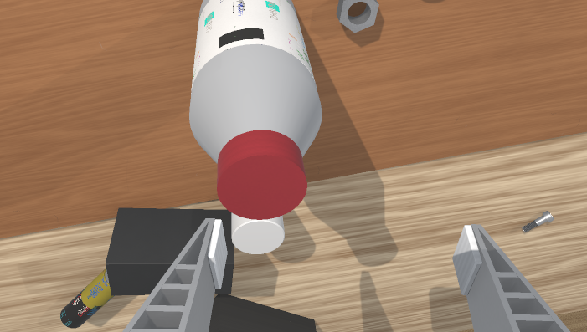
Depth to the battery at (87, 302), please. (Unit: cm) Number only. -> 37.2
Which is closer: the bolt at (538, 221), the nut at (362, 18)? -> nut
From the camera's point of view, is pixel (244, 276) or the block at (157, 246) farther away? -> pixel (244, 276)
Is pixel (23, 257) more remote from the camera than the bottle at (254, 96)? Yes or no? -> Yes.
What is the depth value of the cylinder at (257, 234)? (Unit: cm) Number only. -> 30.2
Which is the more distant of pixel (373, 325) and pixel (174, 120)? -> pixel (373, 325)
